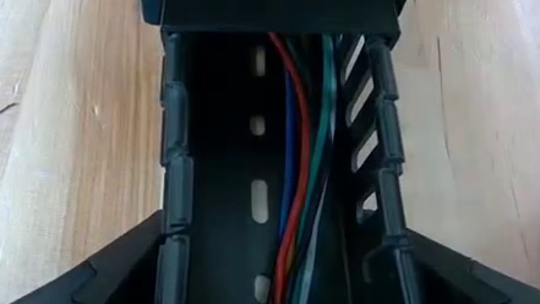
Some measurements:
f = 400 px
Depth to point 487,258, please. Point 487,258 sits about 126 mm away.
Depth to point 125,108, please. Point 125,108 sits about 125 mm away.
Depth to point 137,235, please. Point 137,235 sits about 84 mm away.
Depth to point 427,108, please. Point 427,108 sits about 145 mm away.
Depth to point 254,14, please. Point 254,14 sits about 95 mm away.
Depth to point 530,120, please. Point 530,120 sits about 150 mm away.
